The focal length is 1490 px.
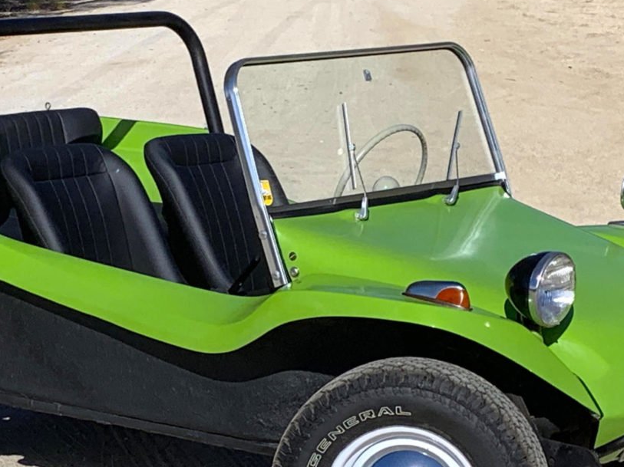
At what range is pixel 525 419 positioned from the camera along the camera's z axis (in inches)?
149

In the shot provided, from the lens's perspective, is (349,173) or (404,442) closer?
(404,442)

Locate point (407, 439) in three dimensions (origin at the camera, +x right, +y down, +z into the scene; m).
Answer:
(0.25, 0.53, 3.84)

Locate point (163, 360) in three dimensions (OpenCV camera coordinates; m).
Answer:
(-0.44, 0.37, 4.40)

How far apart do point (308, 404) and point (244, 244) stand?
127 centimetres

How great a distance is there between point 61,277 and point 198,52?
1.46 metres

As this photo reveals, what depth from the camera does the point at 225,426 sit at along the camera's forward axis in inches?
171

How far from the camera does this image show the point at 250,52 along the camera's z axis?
691 inches

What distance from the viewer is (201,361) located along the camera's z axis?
4.33 meters

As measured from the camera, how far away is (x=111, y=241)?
5089mm

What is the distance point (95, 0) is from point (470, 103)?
2170 centimetres

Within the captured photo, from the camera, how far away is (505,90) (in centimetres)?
1476

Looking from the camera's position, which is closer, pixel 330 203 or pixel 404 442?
pixel 404 442

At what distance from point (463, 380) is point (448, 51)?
1641 mm

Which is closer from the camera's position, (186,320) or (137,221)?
(186,320)

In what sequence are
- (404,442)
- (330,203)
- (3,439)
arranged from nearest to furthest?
(404,442) → (330,203) → (3,439)

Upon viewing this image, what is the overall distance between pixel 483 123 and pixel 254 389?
4.45ft

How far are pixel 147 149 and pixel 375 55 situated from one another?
0.81 m

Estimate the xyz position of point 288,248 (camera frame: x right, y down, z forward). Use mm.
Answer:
(-71, 46, 4422)

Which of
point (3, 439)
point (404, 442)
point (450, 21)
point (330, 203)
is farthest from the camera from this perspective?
point (450, 21)

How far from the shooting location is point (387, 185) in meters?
4.74

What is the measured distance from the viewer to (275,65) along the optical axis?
4577 millimetres

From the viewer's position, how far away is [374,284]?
13.6 ft
